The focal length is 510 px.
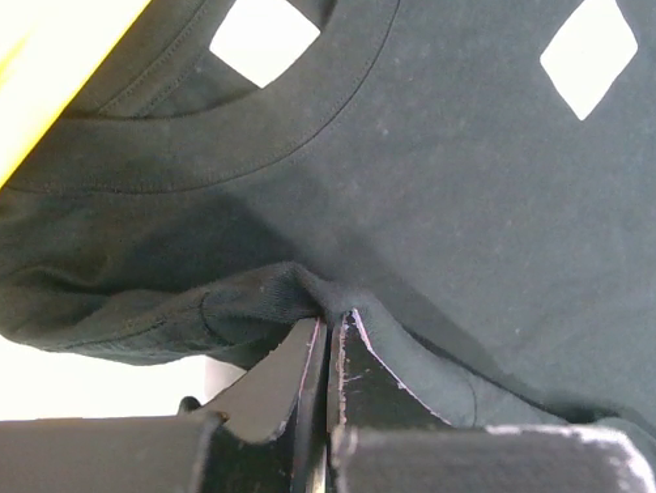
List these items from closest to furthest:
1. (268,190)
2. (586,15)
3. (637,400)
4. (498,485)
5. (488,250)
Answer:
1. (498,485)
2. (268,190)
3. (586,15)
4. (488,250)
5. (637,400)

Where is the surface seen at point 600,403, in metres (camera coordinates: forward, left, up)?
(0.402, -0.221, -0.127)

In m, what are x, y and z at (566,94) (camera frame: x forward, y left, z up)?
(0.251, -0.122, 0.078)

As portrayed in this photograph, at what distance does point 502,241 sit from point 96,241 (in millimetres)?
201

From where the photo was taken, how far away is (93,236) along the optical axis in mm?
191

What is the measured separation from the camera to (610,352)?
0.375m

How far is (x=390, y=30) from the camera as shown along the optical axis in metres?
0.202

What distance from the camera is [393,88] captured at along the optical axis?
0.213 m

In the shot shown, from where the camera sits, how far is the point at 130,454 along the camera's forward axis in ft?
0.109

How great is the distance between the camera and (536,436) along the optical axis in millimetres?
33

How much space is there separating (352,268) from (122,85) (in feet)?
0.413

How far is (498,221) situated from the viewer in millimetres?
270

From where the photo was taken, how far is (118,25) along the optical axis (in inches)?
4.50

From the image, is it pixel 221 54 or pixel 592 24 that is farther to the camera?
pixel 592 24

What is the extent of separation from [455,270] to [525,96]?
0.096 metres

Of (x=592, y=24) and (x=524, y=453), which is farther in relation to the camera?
(x=592, y=24)

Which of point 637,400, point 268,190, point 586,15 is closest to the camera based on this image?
point 268,190

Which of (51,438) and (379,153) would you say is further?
(379,153)

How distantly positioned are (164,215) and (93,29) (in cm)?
9.2

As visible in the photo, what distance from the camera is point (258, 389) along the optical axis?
87 mm

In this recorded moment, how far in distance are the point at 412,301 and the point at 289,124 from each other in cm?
11.9

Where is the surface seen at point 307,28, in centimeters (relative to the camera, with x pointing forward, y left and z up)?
(18.9, 0.8, 8.2)
